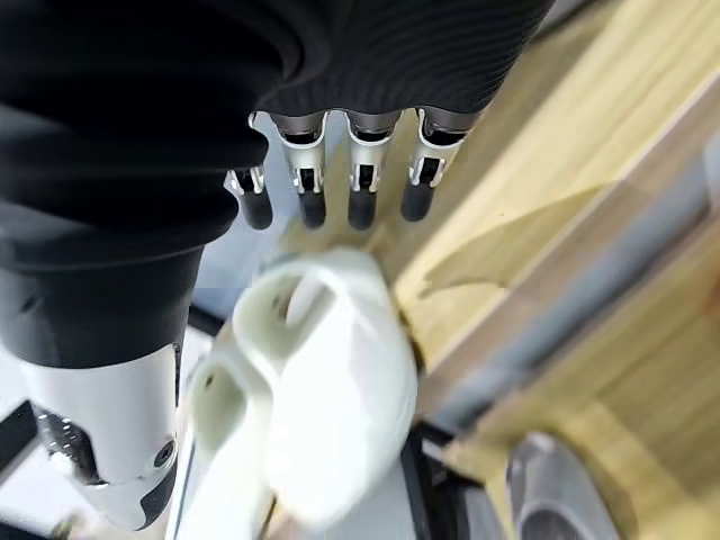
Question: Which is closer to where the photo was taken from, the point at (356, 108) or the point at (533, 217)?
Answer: the point at (356, 108)

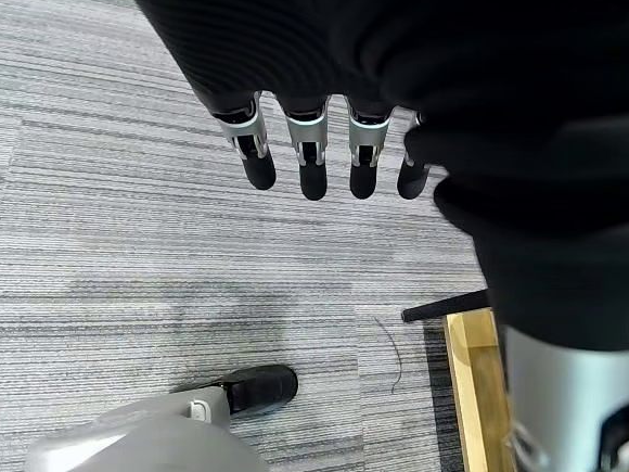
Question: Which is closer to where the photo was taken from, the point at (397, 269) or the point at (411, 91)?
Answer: the point at (411, 91)

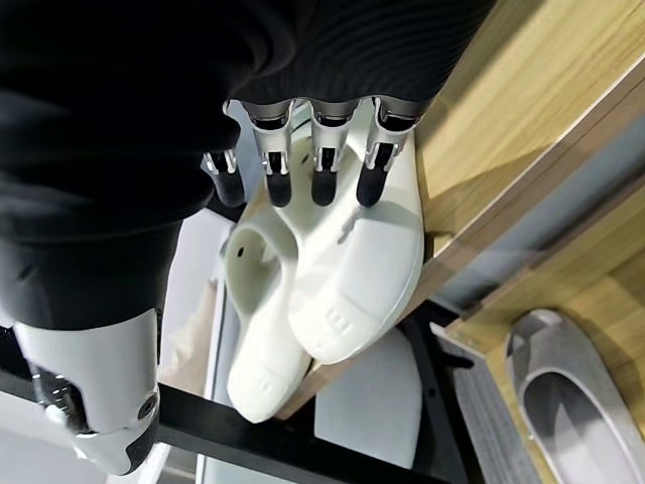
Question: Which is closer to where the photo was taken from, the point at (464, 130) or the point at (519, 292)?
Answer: the point at (464, 130)

